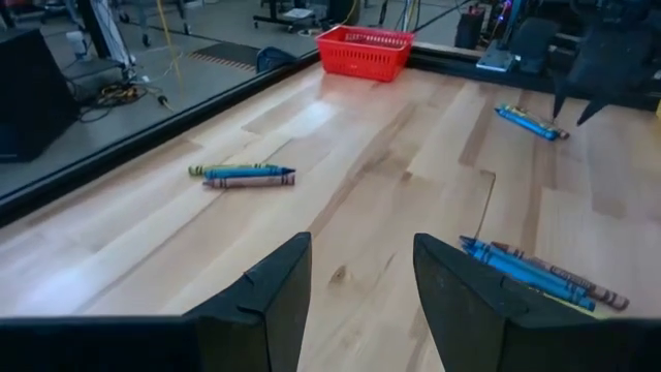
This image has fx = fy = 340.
The estimated depth of the spot at (509, 107) from the camera is 471 mm.
Of the spot at (493, 105) and the spot at (343, 249), the one sitting further away is the spot at (493, 105).
The z-distance from the camera to the spot at (304, 60) is 606 mm.
From the camera's viewpoint, the closer of the spot at (71, 90) and the spot at (345, 248) is the spot at (345, 248).
The actual distance between the spot at (493, 105) and the spot at (71, 90) is close to 3024 mm.
The spot at (87, 229) appears at a camera distance of 287 mm.
